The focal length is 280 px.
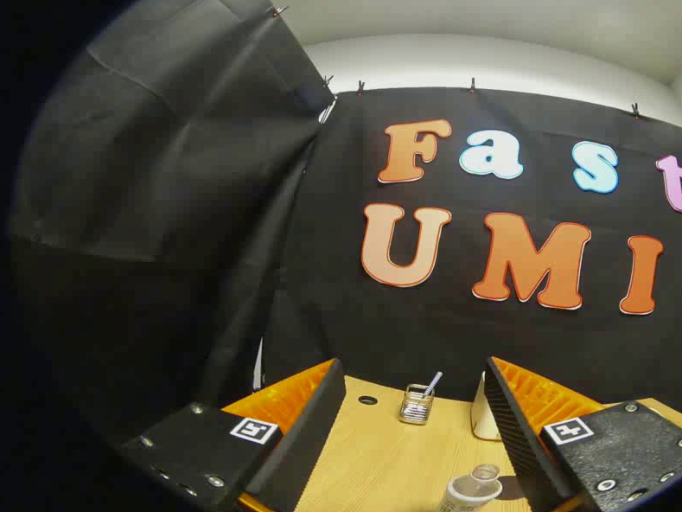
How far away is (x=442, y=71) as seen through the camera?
4.289 ft

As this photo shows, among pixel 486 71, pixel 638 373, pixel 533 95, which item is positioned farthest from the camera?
pixel 486 71

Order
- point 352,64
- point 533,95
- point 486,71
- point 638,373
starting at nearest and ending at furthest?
1. point 638,373
2. point 533,95
3. point 486,71
4. point 352,64

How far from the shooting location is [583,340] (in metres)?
0.560

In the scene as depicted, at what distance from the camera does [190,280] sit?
69.7 cm

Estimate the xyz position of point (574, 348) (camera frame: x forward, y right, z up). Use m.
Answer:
(0.570, 0.644, -0.327)

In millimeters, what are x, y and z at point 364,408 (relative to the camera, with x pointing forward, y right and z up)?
(630, 31, -447)

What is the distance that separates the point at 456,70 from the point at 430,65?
190mm

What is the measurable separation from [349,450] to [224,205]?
75.8 centimetres

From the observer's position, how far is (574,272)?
0.613 metres

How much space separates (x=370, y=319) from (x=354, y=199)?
0.477 metres

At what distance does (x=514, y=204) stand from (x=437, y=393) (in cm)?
72.1

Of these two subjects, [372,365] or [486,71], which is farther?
[486,71]

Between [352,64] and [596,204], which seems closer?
[596,204]

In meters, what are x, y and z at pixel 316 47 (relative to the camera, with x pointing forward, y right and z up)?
(1.872, -0.406, 2.096)

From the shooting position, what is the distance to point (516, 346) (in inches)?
25.77

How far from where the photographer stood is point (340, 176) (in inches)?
41.17

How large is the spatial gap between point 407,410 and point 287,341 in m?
0.526

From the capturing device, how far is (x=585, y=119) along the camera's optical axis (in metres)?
0.692

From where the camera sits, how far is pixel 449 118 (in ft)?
3.088

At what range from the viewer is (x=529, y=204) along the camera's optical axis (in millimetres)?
722

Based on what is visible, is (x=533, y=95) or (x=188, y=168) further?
(x=533, y=95)

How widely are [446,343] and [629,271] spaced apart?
652mm
